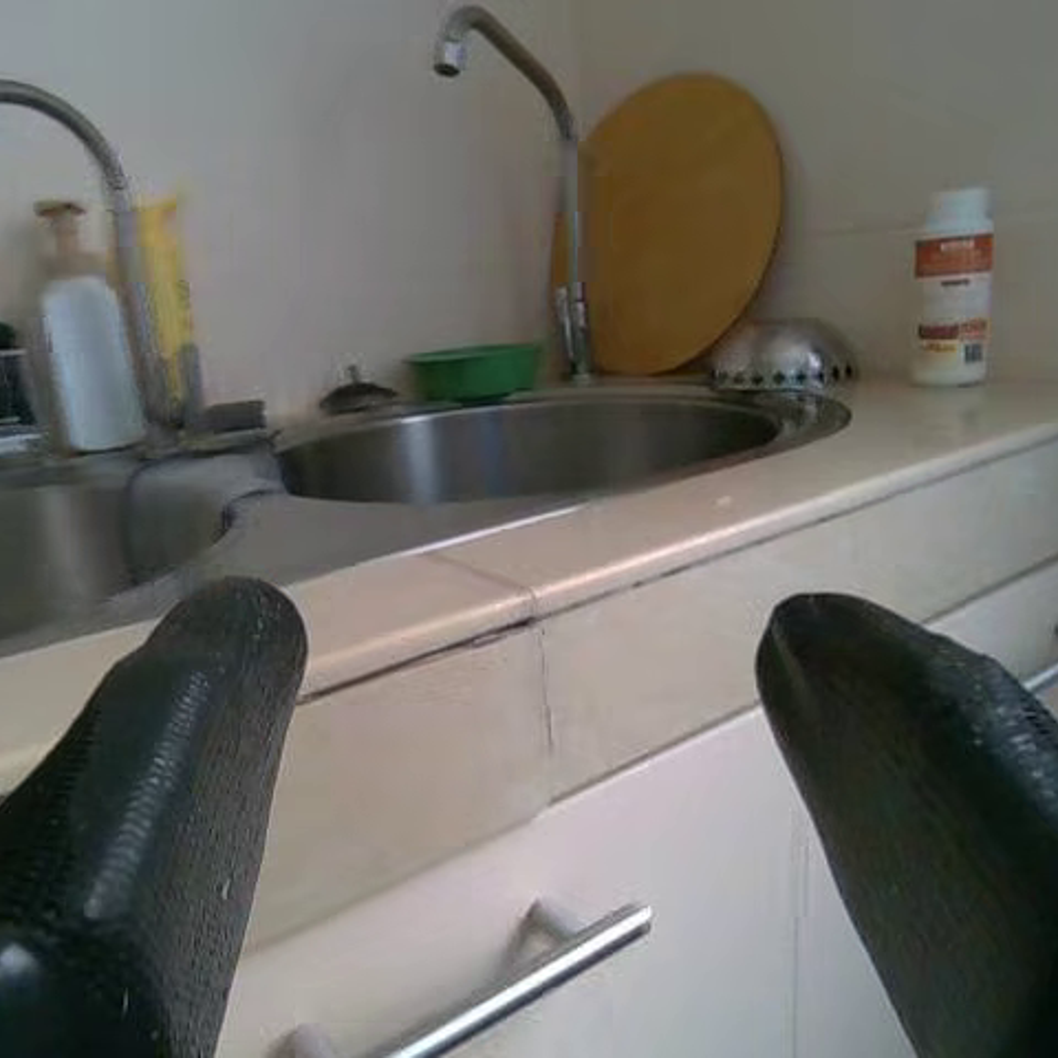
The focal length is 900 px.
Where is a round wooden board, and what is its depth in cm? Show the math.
Position in the image: (675, 223)
Endpoints: (676, 76), (694, 360)
Size in pixels = √((694 − 676)² + (360 − 76)²) = 285 px
Actual size ≈ 28.1 cm
Distance = focal length × actual size / size in pixels = 900 × 28.1 / 285 = 88.7 cm
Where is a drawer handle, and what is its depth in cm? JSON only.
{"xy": [516, 984], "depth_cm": 31.8}
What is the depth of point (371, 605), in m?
0.31
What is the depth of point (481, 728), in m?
0.30
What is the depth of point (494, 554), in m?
0.35
